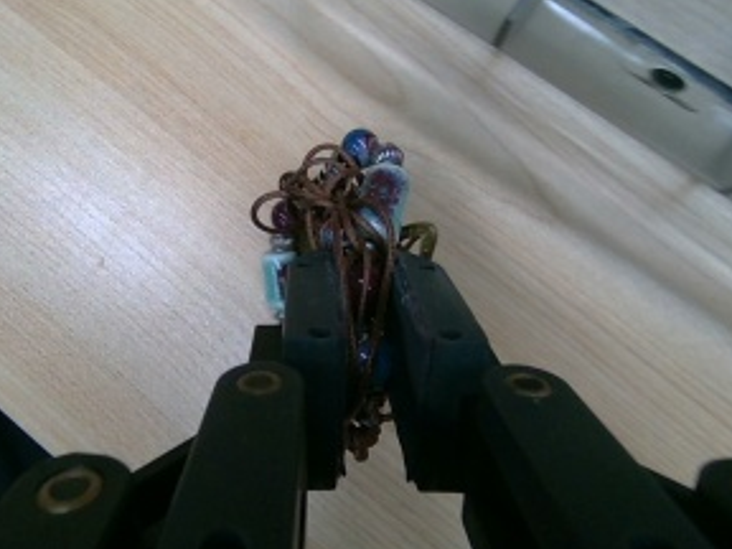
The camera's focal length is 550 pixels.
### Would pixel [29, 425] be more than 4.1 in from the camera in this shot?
yep

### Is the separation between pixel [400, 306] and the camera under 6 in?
yep

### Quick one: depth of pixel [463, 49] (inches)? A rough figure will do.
About 6 in.

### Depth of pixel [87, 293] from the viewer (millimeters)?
About 146 mm from the camera.

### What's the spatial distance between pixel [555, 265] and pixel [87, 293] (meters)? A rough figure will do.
Roughly 0.12 m in a straight line.

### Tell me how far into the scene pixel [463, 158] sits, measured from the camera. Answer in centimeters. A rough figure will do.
It's about 14 cm away.

